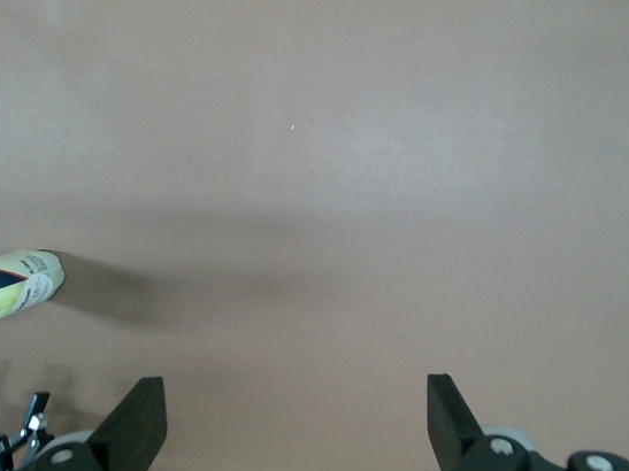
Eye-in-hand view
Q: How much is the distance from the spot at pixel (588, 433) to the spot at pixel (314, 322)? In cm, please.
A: 42.6
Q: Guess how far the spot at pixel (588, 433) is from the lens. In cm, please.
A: 63.3
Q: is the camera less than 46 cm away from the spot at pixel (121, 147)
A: No
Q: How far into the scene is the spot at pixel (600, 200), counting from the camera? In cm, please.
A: 59.2
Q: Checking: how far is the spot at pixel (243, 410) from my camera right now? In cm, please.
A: 65.2
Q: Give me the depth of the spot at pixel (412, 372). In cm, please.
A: 63.4
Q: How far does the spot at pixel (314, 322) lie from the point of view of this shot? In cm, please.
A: 63.1
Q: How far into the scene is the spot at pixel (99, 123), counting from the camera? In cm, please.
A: 60.9
